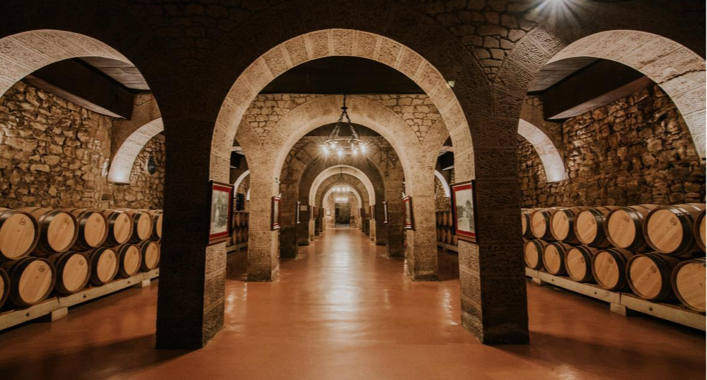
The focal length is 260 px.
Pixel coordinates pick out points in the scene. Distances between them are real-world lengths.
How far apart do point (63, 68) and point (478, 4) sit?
623 centimetres

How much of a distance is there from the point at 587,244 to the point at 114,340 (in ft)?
20.1

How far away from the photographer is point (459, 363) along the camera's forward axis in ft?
7.70

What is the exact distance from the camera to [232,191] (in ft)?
10.8

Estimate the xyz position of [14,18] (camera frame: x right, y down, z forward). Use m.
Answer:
(-3.45, -1.75, 2.70)

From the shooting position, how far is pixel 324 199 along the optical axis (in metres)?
21.7

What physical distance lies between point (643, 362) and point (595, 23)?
330 centimetres

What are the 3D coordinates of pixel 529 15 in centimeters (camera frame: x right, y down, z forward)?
(194, -192, 292)

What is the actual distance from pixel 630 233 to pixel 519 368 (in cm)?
247

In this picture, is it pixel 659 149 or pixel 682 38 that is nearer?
pixel 682 38

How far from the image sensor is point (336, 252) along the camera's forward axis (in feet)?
30.6

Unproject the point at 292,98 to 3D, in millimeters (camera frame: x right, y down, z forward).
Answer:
(-1323, -2003, 5785)

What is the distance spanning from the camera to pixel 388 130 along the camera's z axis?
233 inches

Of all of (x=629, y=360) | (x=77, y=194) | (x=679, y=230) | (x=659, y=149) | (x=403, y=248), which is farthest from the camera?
(x=403, y=248)

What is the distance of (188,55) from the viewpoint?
112 inches

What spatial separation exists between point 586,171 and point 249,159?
23.6 ft

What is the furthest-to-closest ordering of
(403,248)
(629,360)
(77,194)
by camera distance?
(403,248)
(77,194)
(629,360)

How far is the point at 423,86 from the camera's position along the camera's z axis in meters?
3.47

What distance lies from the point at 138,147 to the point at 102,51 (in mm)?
3968

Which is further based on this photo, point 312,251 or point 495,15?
point 312,251

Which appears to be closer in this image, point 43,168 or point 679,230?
point 679,230

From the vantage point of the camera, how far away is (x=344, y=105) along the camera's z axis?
5.45 m

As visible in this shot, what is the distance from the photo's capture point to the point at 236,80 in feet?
9.59
